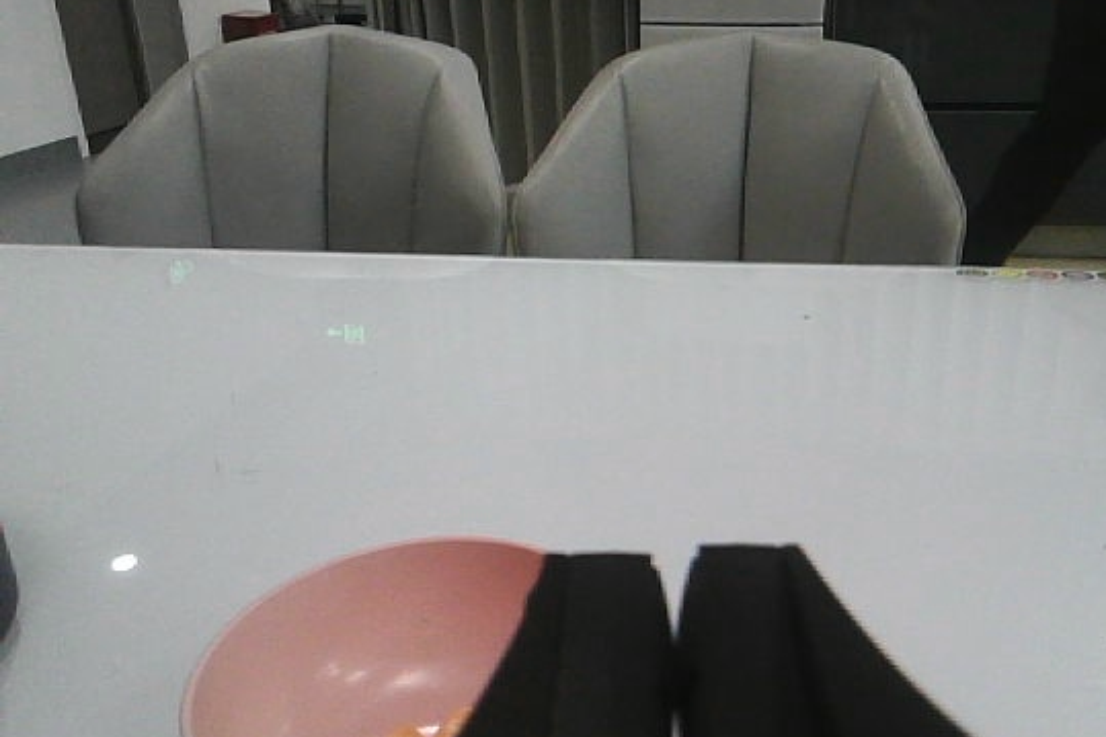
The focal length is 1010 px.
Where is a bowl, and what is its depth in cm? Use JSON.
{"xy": [390, 639], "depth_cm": 37.6}
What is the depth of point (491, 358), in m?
0.69
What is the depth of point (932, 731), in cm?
7.8
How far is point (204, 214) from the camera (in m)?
1.19
